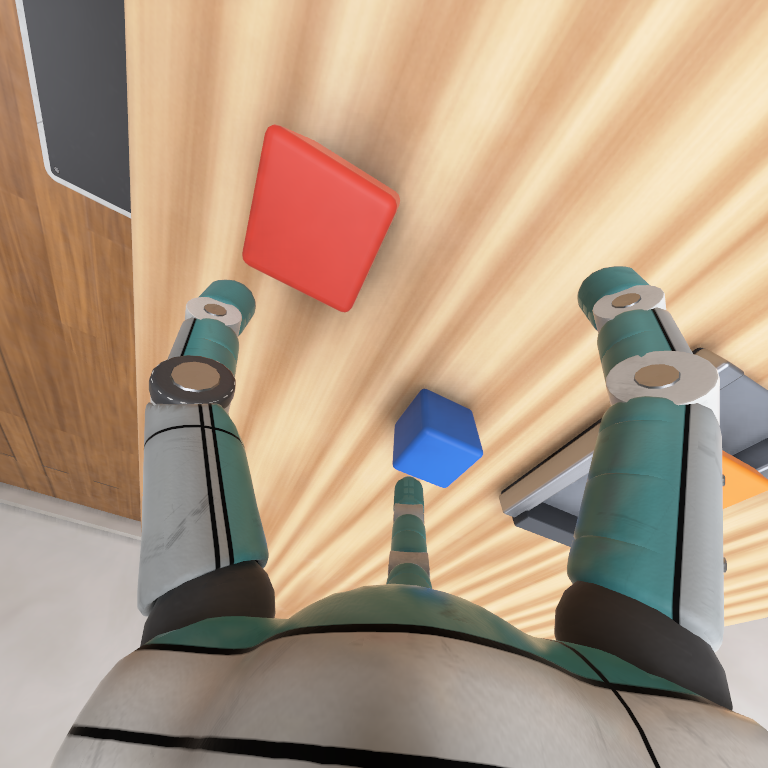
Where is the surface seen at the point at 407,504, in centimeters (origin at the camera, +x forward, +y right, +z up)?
(16.2, 1.3, -6.9)

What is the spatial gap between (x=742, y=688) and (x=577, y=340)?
212.5cm

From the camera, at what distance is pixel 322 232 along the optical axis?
0.130m

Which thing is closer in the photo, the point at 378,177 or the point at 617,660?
the point at 617,660

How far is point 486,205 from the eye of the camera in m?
0.169

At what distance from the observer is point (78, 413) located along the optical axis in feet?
4.646

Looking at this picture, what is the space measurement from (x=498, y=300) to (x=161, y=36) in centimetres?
22.9

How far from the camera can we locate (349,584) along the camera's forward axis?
52.0cm

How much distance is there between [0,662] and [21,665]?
0.091m

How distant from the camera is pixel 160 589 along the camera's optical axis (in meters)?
0.043

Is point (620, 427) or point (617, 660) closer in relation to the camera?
point (617, 660)

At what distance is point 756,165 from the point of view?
150 mm

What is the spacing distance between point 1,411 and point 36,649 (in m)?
1.299

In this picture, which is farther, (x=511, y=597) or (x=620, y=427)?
(x=511, y=597)

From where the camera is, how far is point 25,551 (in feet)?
5.758

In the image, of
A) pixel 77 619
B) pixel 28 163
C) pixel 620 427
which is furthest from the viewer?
pixel 77 619

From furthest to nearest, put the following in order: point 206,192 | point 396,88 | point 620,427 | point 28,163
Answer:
1. point 28,163
2. point 206,192
3. point 396,88
4. point 620,427

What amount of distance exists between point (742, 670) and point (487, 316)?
2.171m

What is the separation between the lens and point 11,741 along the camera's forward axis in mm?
1327

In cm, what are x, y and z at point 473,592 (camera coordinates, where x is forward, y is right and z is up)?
(50.1, 15.8, -36.9)

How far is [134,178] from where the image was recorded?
0.574 feet

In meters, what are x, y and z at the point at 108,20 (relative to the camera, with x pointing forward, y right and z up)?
(0.473, -0.460, 0.607)

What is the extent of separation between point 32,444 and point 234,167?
7.924 ft
